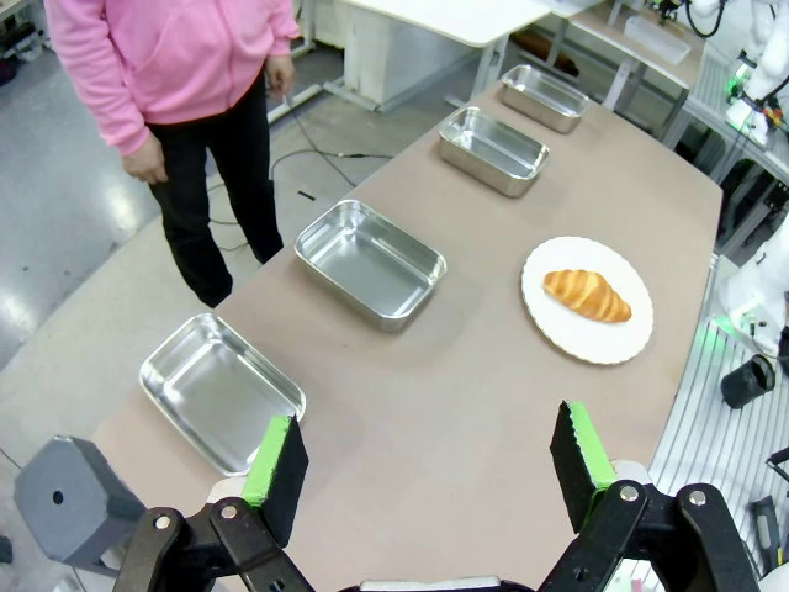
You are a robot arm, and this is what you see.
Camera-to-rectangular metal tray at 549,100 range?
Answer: 92.0cm
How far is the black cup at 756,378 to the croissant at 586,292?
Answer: 49.3cm
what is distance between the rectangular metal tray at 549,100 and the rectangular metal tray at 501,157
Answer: 28.1cm
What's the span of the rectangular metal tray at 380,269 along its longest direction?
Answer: 18.6cm
